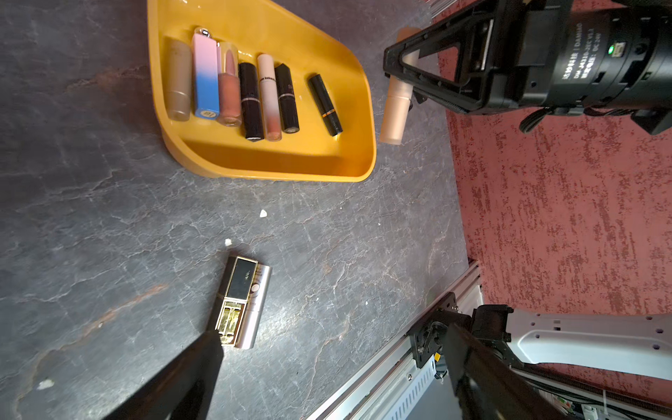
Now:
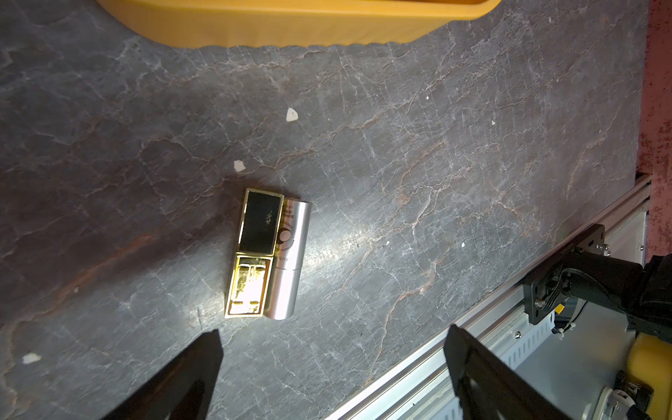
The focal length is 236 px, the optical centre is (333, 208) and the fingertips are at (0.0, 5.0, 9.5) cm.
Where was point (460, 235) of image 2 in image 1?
[364, 295]
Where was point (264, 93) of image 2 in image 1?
[249, 201]
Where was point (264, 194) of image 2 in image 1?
[245, 260]
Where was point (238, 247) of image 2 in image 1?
[226, 294]
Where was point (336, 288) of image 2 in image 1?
[281, 333]
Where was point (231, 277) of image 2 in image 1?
[218, 315]
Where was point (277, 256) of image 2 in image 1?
[248, 301]
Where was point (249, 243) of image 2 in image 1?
[232, 291]
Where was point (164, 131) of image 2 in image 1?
[187, 219]
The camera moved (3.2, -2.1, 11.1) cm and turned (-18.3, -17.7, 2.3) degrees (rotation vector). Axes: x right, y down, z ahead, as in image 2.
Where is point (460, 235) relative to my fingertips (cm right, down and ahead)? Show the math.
Same point in image 1: (364, 295)
Lens distortion: small
Without the rotation = (364, 295) rotated by (18.3, 17.7, -2.3) degrees = (442, 217)
Parallax in x = 442 − 460 = -18 px
Pixels from centre = 442 − 333 = 109 px
Depth = (focal length × move right − pixels from centre × move ahead) ÷ parallax = (236 × 3.2 − 109 × 11.1) ÷ (-18) = (755.2 − 1209.9) ÷ (-18) = -454.7 ÷ (-18) = 25.3 cm
Right of the camera ≈ 13.6 cm
Down from the camera ≈ 2.7 cm
From the fingertips = (right, down, depth) − fingertips = (13.6, 2.7, 25.3) − (0.0, 5.0, 9.5) = (13.6, -2.3, 15.8) cm
Between the fingers? no
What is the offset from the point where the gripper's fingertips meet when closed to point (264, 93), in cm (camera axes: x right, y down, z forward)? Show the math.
Same point in image 1: (249, 201)
Lens distortion: small
Without the rotation = (249, 201) rotated by (18.3, 17.7, -2.3) degrees = (321, 126)
Parallax in x = 321 − 264 = 57 px
Pixels from centre = 321 − 333 = -12 px
Depth = (focal length × move right − pixels from centre × move ahead) ÷ parallax = (236 × 3.2 − (-12) × 11.1) ÷ 57 = (755.2 − (-133.2)) ÷ 57 = 888.4 ÷ 57 = 15.6 cm
Right of the camera ≈ -4.5 cm
Down from the camera ≈ -7.1 cm
From the fingertips = (right, down, depth) − fingertips = (-4.5, -7.1, 15.6) − (0.0, 5.0, 9.5) = (-4.5, -12.1, 6.1) cm
Between the fingers? no
